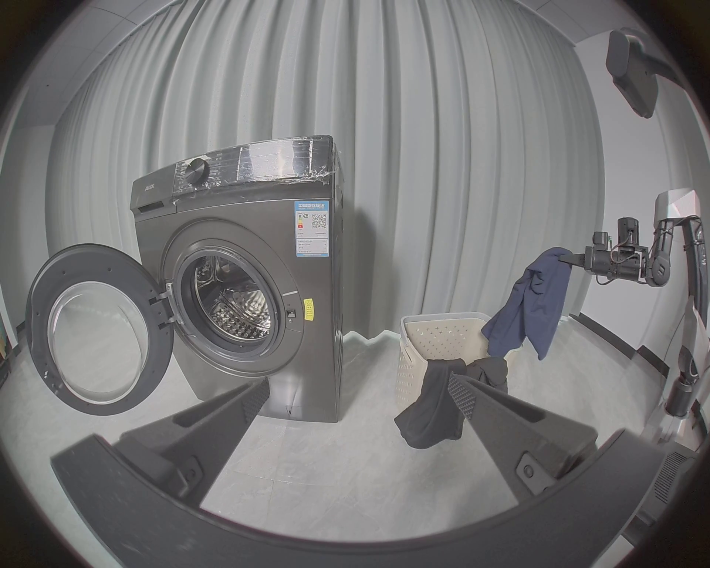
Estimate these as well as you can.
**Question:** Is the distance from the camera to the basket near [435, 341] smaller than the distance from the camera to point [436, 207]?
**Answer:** Yep.

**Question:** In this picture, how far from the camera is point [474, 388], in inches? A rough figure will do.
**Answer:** 3 in.

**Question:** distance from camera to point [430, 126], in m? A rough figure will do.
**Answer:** 0.71 m.

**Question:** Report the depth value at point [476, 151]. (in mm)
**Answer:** 786 mm.

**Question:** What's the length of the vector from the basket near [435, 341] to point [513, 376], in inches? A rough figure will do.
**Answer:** 22 in.

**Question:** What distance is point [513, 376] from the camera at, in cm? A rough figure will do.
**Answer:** 76 cm.

